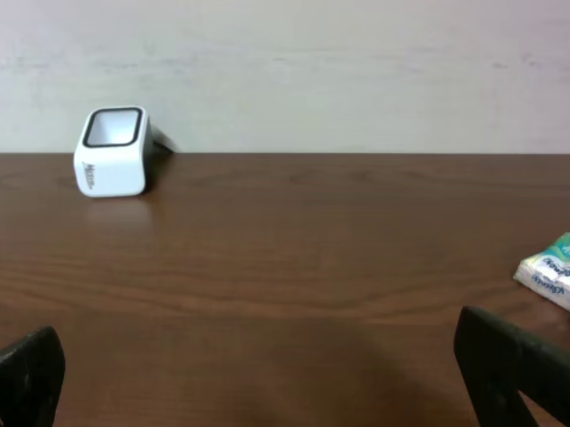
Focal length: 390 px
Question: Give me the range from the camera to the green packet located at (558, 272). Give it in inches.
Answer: 12.4

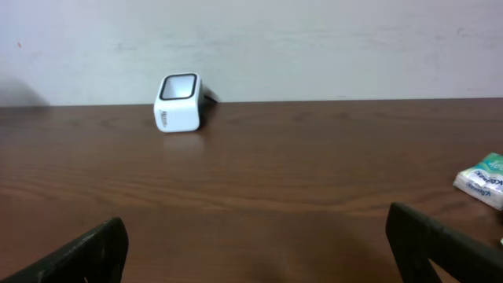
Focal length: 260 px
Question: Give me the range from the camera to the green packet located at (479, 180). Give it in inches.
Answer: 11.8

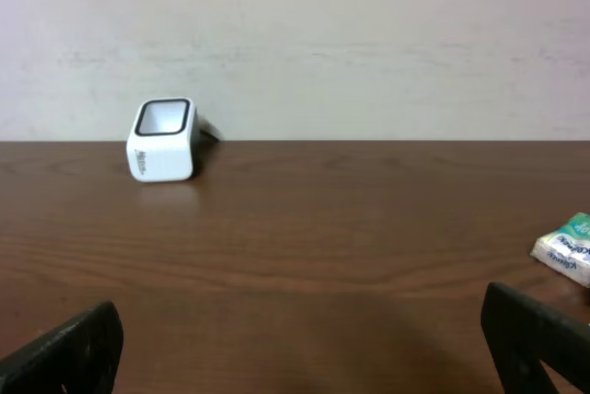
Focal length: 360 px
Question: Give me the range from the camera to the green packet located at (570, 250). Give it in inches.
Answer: 12.5

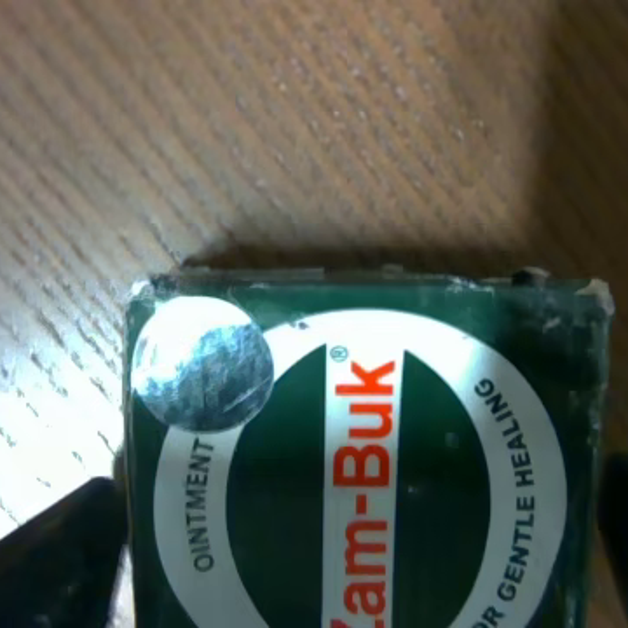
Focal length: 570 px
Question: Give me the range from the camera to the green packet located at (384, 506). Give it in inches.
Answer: 2.8

